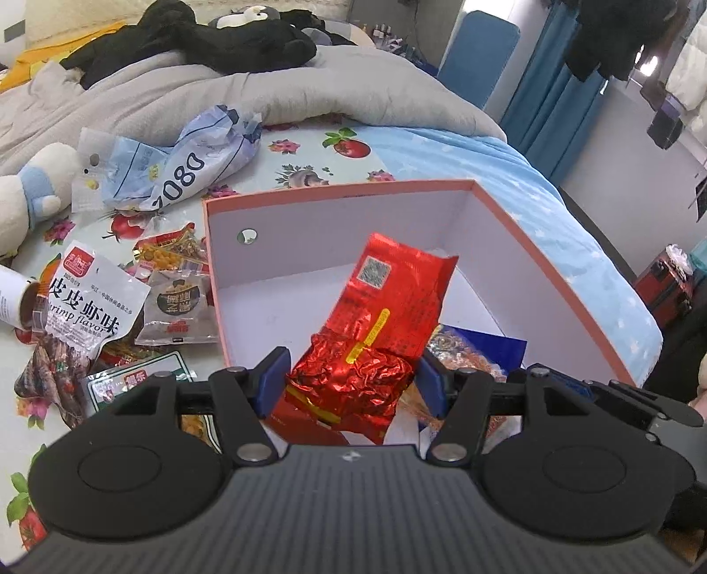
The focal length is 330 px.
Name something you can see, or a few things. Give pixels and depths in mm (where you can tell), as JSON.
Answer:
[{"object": "grey duvet", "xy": [265, 80], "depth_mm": 539}, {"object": "open pink-rimmed cardboard box", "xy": [336, 190], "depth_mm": 305}, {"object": "crumpled blue-white bag", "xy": [195, 164], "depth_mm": 383}, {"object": "red foil snack packet", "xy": [380, 318], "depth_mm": 135}, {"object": "white shrimp-flavour bag", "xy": [89, 305], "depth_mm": 235}, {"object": "white plush toy", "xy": [31, 190]}]

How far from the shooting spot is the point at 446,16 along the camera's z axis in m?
1.31

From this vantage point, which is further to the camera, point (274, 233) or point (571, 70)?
point (571, 70)

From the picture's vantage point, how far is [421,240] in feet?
1.35

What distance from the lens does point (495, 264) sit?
36.4cm

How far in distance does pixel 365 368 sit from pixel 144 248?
309 mm

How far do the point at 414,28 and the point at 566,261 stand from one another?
1776 millimetres

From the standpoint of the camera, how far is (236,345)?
0.988 feet

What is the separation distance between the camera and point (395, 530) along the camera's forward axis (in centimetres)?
4.0

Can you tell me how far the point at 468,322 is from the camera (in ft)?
1.23

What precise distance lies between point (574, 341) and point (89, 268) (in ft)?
1.57

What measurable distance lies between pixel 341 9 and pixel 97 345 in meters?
1.94

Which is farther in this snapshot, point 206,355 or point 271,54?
point 271,54

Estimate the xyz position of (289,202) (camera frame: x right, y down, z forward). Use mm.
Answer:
(-58, -68, 293)

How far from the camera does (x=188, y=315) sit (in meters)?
0.27

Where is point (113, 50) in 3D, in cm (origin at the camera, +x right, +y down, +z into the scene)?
(-60.1, -57.0, 50.9)

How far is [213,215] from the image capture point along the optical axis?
26.7cm

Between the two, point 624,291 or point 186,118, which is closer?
point 186,118
